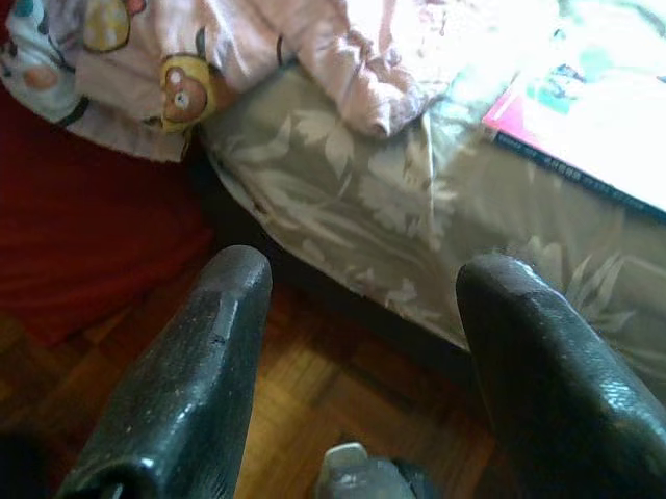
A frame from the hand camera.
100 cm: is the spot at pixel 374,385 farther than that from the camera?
No
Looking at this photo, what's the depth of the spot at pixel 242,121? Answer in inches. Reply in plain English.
The range from the camera to the spot at pixel 242,121 is 18 in.
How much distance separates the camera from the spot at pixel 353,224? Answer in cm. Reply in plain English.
The camera sees the spot at pixel 353,224 at a depth of 47 cm.
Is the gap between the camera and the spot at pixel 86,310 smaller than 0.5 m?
No
